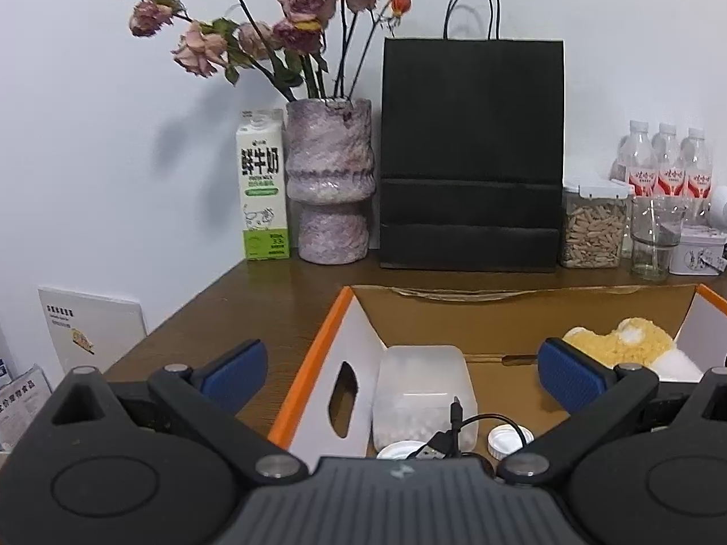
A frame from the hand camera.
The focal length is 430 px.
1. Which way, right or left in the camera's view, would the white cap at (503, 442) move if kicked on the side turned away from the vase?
left
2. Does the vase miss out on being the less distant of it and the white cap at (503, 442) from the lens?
yes
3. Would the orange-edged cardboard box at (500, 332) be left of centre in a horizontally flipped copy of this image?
yes
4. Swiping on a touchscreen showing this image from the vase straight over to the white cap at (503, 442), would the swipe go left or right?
right
